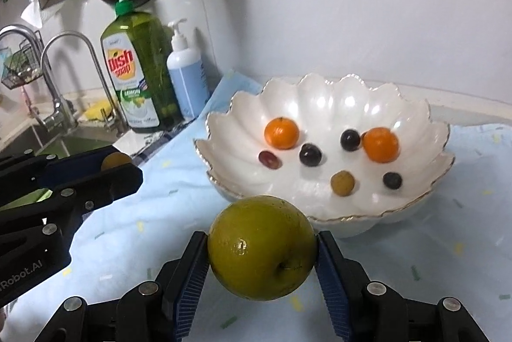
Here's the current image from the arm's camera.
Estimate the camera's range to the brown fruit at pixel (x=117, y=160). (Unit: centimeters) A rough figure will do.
It's 15 centimeters away.
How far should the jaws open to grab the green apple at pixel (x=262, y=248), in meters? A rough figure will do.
I'd say 0.05 meters.
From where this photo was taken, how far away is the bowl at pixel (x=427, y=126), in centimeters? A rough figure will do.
Estimated at 27 centimeters.
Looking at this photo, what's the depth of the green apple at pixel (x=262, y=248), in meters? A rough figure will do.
Looks like 0.10 meters.
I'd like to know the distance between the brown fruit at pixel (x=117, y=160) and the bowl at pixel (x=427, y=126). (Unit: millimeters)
I get 315 millimeters.
